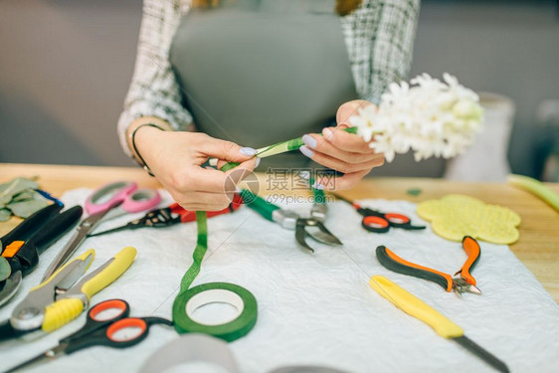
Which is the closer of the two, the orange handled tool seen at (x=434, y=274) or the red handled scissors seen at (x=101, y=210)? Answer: That would be the orange handled tool.
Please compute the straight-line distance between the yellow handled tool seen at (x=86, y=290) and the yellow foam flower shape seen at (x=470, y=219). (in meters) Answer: I get 0.491 m.
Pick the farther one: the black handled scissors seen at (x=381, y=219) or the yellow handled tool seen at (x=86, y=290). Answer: It would be the black handled scissors.
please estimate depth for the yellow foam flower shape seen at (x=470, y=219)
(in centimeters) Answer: Close to 71.0 cm.
